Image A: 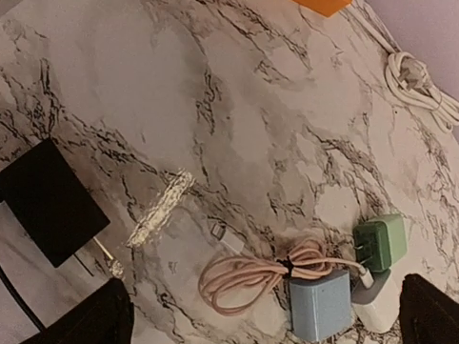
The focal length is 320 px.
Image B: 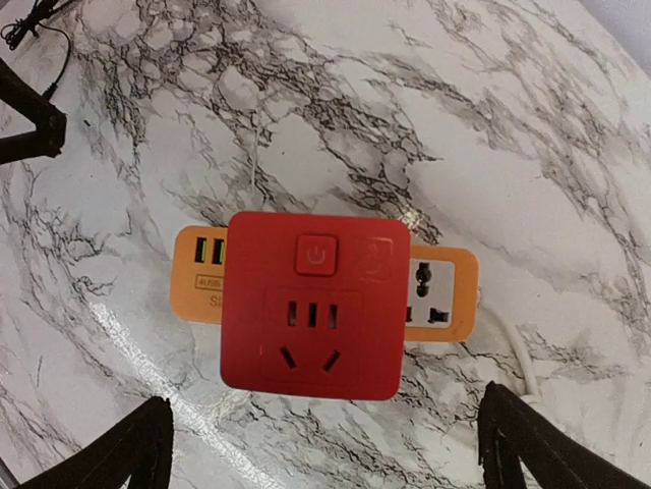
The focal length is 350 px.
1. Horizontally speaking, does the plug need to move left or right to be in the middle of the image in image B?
left
